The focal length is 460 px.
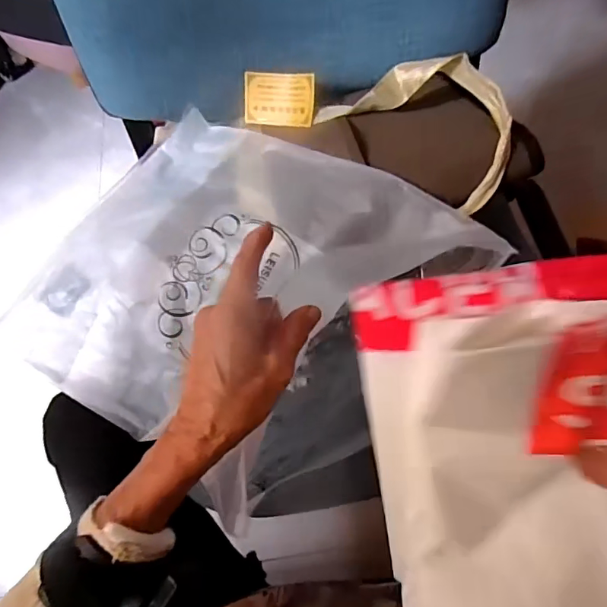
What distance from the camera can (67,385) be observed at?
455 millimetres

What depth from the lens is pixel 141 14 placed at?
0.445m

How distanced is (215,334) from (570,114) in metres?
1.731

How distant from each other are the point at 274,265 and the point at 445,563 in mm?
263

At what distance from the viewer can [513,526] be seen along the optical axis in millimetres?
257

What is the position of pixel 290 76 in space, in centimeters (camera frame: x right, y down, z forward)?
(-1.5, -25.3, 51.1)

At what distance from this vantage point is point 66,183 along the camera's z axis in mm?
1322

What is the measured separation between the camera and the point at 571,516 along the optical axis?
9.88 inches

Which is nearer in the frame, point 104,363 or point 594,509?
point 594,509

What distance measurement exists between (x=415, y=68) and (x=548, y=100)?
1440 millimetres

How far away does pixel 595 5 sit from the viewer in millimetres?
1399

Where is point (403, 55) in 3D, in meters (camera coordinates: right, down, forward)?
(0.116, -0.287, 0.533)

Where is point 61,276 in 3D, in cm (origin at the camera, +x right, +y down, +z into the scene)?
(-24.7, -2.8, 46.9)

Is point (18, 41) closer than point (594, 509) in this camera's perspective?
No

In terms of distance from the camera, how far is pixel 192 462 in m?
0.256

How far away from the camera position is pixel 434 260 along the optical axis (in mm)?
386

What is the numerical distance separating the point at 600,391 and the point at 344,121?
0.360 meters

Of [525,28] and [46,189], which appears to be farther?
[525,28]

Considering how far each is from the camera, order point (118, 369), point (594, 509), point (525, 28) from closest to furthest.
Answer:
point (594, 509) → point (118, 369) → point (525, 28)

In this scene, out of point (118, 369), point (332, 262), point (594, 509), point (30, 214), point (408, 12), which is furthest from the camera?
point (30, 214)

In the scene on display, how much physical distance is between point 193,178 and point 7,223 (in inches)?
39.40

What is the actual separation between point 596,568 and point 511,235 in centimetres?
39.8

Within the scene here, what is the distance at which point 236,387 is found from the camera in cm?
26.3
